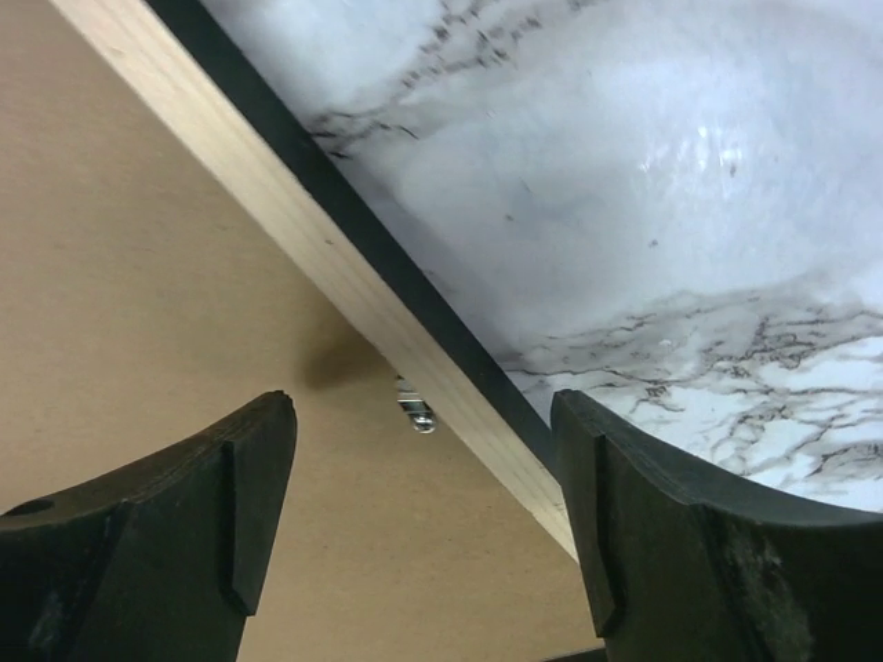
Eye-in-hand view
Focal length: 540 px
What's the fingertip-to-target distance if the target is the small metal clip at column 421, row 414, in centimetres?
around 1.3 cm
